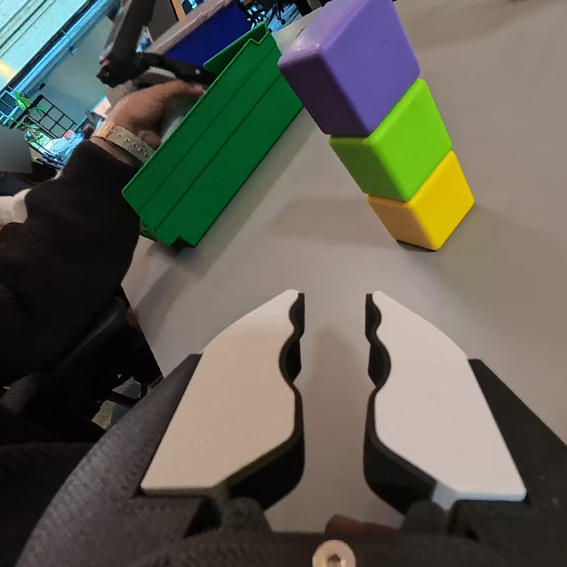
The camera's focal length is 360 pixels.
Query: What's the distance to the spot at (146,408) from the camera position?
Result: 8.2cm
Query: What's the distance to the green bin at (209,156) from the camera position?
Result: 47.8cm
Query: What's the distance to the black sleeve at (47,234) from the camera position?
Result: 44.9cm
